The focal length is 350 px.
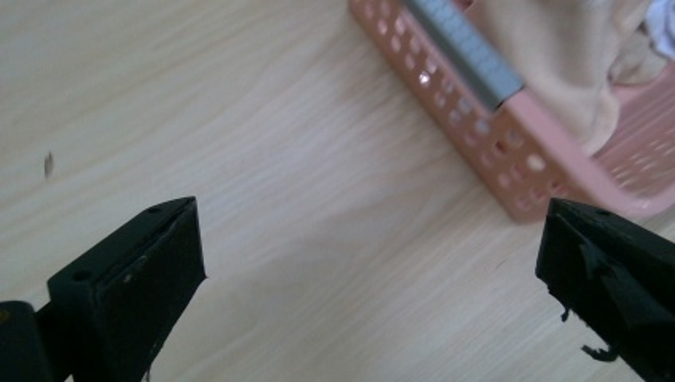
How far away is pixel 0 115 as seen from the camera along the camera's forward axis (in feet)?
0.735

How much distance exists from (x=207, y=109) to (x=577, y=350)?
266 mm

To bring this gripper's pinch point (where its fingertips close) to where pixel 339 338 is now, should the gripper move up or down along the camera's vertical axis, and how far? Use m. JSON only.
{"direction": "down", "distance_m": 0.075}

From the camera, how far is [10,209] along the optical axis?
0.208 metres

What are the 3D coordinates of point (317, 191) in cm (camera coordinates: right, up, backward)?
(-1.2, 0.0, -21.4)

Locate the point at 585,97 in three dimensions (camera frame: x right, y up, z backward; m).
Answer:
(0.135, 0.051, -0.187)

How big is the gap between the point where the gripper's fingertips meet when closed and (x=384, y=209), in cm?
10.1

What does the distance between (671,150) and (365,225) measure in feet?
0.527

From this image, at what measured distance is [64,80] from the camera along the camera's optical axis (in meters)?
0.232

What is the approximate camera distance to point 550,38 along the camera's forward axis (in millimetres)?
176

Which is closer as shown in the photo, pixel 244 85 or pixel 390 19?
pixel 390 19

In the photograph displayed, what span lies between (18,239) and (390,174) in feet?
0.742

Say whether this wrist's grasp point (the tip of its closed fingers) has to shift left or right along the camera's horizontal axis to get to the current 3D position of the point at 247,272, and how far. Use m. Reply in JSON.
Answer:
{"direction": "left", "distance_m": 0.062}

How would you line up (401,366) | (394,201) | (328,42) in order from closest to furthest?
(401,366)
(394,201)
(328,42)

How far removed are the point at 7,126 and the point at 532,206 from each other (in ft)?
1.063

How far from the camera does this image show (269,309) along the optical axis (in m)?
0.196

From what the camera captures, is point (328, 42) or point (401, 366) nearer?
point (401, 366)

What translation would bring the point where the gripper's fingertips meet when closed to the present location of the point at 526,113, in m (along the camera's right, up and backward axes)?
(0.066, 0.038, -0.024)

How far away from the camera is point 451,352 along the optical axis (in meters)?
0.192

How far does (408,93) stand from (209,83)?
13.5cm

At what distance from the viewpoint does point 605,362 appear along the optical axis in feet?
0.629

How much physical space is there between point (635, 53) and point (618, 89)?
0.023 meters

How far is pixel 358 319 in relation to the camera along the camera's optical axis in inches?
7.69

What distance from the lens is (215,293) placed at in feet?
0.647

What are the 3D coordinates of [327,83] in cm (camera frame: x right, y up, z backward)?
(-0.7, 7.3, -23.4)

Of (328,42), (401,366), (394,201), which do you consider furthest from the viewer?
(328,42)

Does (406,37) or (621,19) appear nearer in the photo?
(406,37)
